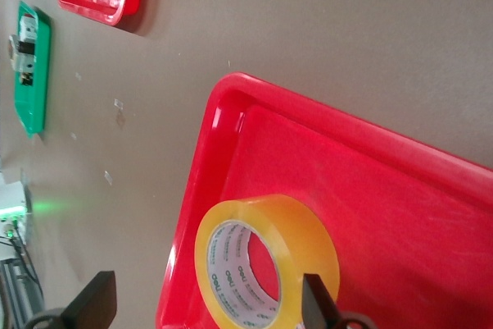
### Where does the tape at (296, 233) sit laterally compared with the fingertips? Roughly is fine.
Right by 55 mm

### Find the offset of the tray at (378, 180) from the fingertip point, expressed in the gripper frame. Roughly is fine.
Right by 106 mm, up by 45 mm, forward by 45 mm

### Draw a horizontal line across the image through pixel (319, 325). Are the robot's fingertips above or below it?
Above

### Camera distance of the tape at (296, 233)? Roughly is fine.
218 mm

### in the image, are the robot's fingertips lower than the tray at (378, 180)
Yes

